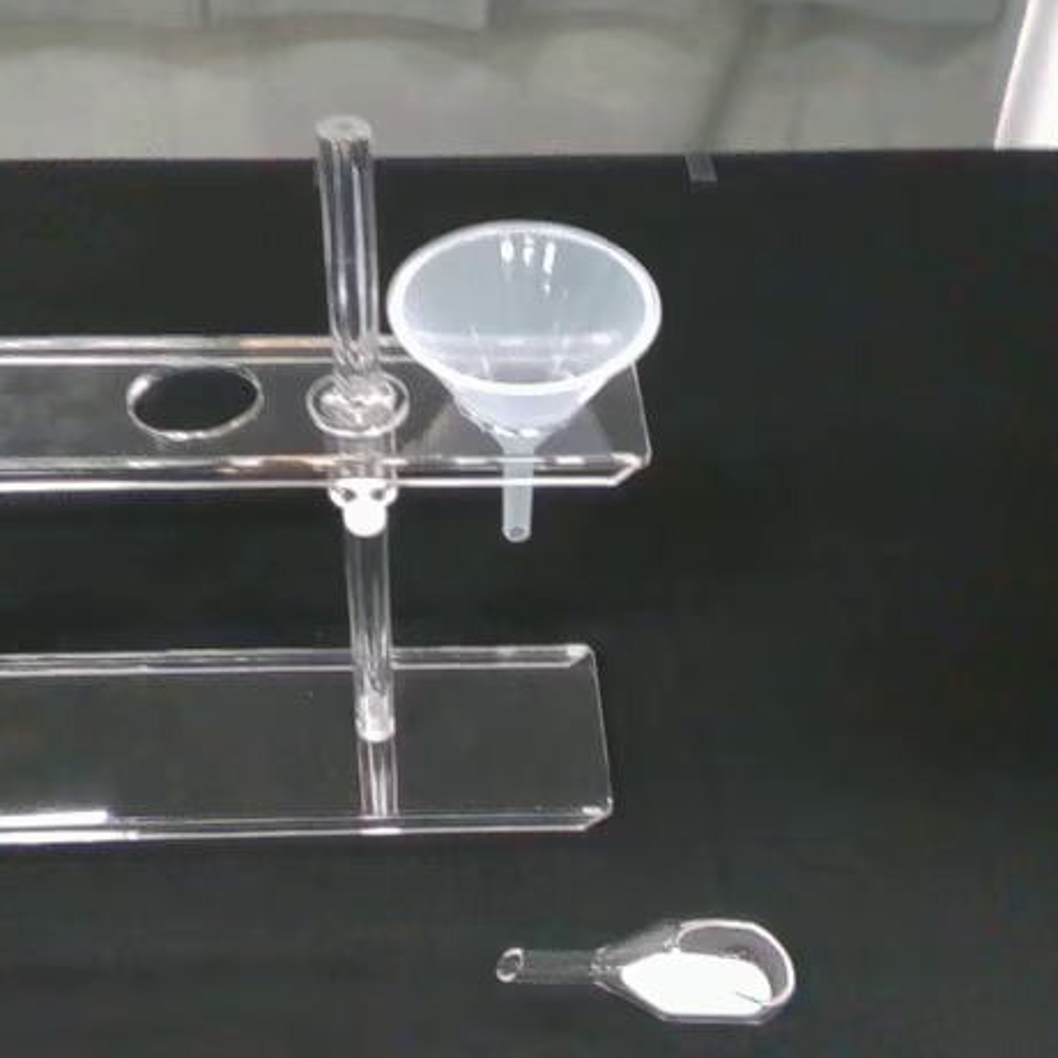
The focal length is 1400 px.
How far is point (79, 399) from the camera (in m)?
0.486
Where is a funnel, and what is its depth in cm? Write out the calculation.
Pixel: (523, 325)
Edges: (455, 403), (656, 291)
Apparent size = sqrt((656 - 455)**2 + (403 - 291)**2) = 230 px
Physical size ~ 7.8 cm
Depth = focal length * physical size / apparent size = 1400 * 7.8 / 230 = 47.5 cm
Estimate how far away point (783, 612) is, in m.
0.674
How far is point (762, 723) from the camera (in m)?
0.621
